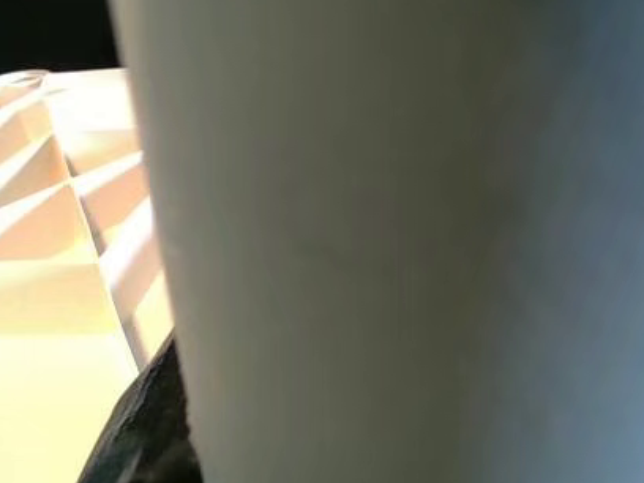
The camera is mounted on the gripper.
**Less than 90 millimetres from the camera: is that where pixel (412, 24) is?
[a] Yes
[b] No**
a

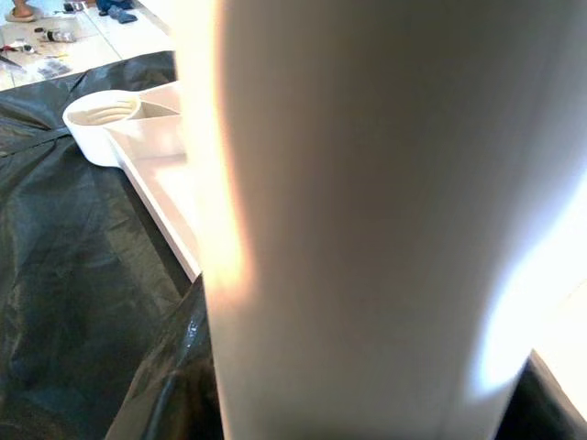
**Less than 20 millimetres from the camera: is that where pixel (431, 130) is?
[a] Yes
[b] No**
b

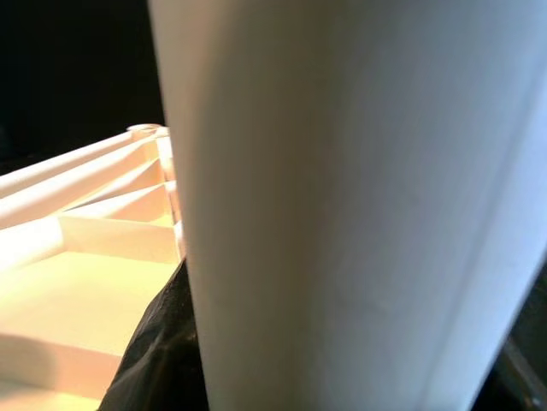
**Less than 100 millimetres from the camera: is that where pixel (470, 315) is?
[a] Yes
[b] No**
a

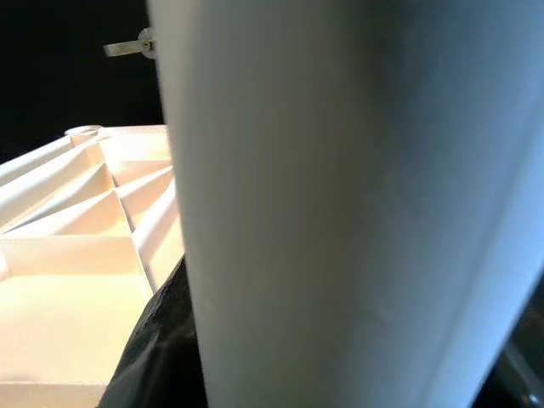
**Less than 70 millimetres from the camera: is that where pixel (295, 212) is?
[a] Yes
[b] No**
a

